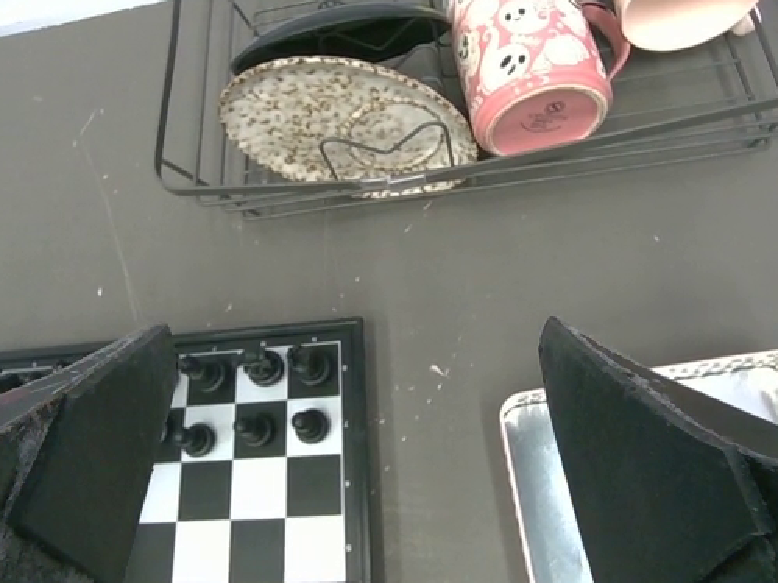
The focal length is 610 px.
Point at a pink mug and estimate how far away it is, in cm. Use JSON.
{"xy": [535, 80], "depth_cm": 34.5}
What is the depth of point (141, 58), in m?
0.571
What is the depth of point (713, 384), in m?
0.362
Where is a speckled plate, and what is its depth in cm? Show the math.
Location: (289, 106)
Edges: (222, 121), (460, 114)
Apparent size = sqrt((460 - 222)^2 + (121 - 114)^2) = 238 px
Real size ≈ 15.2 cm
Depth = focal length * real size / apparent size = 610 * 15.2 / 238 = 39.0 cm
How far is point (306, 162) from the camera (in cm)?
43.0
